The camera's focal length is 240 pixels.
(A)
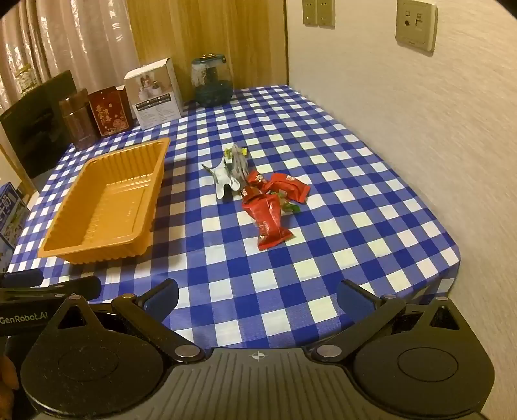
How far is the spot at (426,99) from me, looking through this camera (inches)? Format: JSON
{"value_in": 10.9}
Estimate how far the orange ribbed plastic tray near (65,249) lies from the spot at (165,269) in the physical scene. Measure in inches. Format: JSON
{"value_in": 6.5}
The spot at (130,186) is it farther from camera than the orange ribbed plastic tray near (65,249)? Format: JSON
{"value": true}
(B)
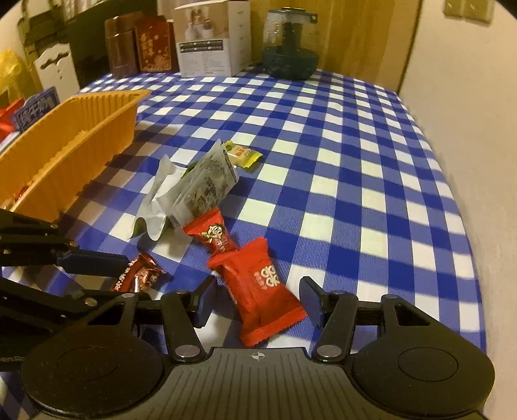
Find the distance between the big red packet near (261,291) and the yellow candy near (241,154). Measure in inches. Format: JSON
{"value_in": 6.3}
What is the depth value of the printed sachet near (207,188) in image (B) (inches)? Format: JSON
{"value_in": 7.4}
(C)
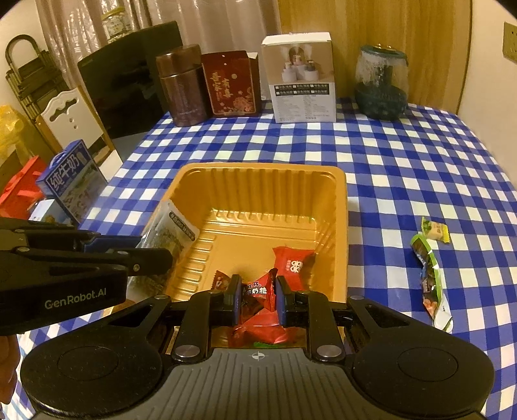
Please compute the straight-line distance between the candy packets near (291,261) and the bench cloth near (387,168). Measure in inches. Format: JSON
{"value_in": 9.8}
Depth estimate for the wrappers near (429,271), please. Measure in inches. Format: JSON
{"value_in": 8.2}
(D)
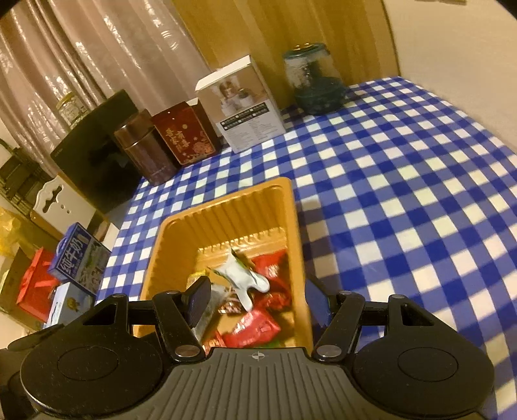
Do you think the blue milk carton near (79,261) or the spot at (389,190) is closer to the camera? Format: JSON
{"value": "spot at (389,190)"}
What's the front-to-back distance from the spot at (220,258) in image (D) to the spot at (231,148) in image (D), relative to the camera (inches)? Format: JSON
{"value_in": 9.0}
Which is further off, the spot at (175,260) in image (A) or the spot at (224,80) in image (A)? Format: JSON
{"value": "spot at (224,80) in image (A)"}
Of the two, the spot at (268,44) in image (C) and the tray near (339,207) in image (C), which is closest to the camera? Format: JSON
{"value": "tray near (339,207) in image (C)"}
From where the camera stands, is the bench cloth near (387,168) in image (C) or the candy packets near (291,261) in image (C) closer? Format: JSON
{"value": "candy packets"}
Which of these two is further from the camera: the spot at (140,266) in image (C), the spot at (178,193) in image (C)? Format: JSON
{"value": "spot at (178,193) in image (C)"}
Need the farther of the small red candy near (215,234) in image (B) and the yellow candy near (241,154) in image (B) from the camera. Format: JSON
{"value": "yellow candy"}
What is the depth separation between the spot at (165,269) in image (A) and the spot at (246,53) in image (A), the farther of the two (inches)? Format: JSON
{"value_in": 14.2}
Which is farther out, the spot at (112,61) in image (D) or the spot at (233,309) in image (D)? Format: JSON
{"value": "spot at (112,61) in image (D)"}
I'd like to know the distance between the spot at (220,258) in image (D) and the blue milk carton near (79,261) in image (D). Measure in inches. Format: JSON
{"value_in": 29.1}
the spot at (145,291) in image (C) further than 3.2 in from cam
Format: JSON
{"value": true}
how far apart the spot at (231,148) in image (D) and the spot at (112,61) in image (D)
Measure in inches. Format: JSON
{"value_in": 49.9}
